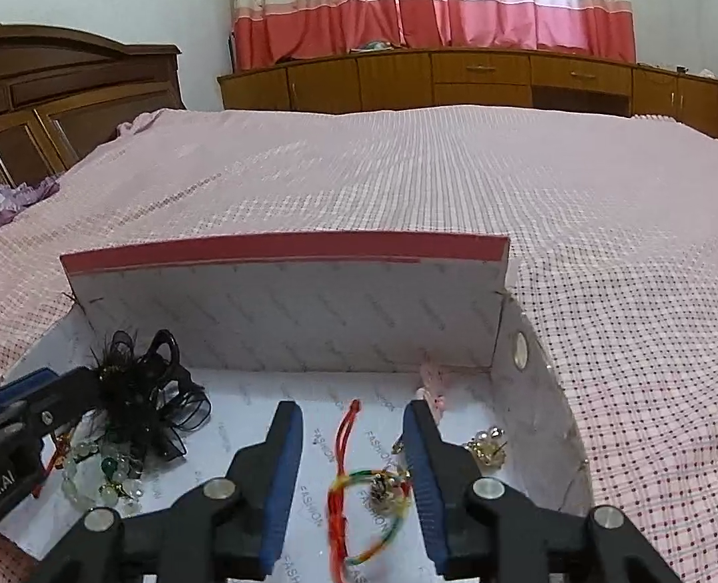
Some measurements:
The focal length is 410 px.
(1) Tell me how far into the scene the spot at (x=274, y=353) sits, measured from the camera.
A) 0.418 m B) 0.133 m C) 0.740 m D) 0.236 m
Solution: D
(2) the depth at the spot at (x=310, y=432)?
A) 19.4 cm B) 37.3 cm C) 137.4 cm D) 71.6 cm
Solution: A
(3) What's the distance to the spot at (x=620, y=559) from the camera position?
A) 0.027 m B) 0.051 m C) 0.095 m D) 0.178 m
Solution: B
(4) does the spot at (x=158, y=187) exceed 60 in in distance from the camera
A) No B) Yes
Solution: A
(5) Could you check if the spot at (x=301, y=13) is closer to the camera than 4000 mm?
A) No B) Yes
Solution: B
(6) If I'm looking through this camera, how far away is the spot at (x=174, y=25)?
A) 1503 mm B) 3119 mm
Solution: A
